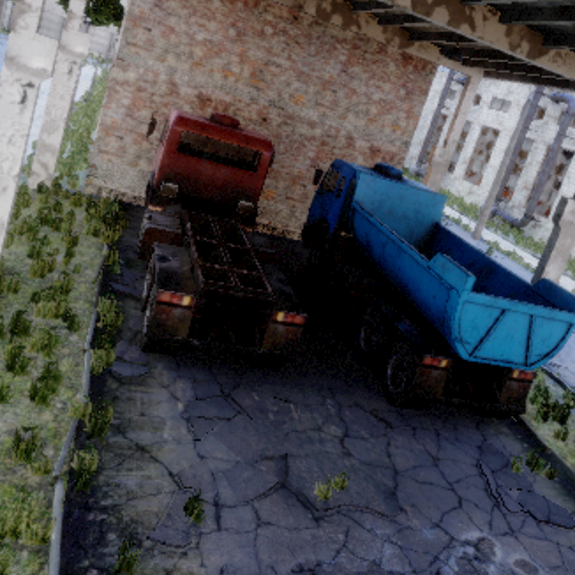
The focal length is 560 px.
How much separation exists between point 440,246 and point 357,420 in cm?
637

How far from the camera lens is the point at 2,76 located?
31.9 feet

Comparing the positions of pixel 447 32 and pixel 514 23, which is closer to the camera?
pixel 514 23

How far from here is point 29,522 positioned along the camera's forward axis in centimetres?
687

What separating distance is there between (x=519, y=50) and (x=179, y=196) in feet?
30.5

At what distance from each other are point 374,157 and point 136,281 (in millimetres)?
10505

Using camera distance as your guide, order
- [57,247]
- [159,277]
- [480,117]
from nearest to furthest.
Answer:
[159,277], [57,247], [480,117]

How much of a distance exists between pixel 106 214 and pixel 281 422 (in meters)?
8.49

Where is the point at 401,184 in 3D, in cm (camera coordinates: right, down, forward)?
(316, -290, 1516)

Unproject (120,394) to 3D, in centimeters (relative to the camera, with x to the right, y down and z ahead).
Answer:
(-262, 160, 957)

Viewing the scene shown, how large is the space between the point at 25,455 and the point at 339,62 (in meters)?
15.3

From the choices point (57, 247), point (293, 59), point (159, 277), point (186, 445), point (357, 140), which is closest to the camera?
point (186, 445)

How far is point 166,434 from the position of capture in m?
9.02

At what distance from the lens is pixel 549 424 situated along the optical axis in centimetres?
1317

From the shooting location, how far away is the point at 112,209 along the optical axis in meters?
17.1

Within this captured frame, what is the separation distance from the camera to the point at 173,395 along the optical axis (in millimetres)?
9941

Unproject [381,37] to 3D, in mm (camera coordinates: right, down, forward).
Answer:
(3151, -8355, 17606)

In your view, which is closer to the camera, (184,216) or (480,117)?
(184,216)

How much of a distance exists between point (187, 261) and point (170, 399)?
9.56 feet

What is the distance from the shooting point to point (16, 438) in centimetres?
773

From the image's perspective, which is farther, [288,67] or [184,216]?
[288,67]

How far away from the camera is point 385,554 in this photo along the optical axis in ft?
26.7

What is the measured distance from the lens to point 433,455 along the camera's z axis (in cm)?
1060
